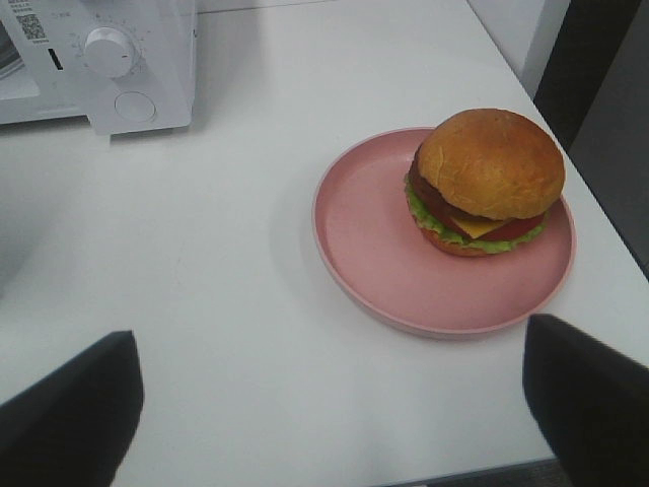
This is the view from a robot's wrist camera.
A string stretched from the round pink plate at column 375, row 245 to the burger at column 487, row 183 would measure 0.107 m.
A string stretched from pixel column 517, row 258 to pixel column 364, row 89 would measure 0.257 m.
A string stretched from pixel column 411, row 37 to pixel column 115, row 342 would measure 0.592 m.
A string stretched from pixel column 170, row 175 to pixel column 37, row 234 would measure 0.124 m.
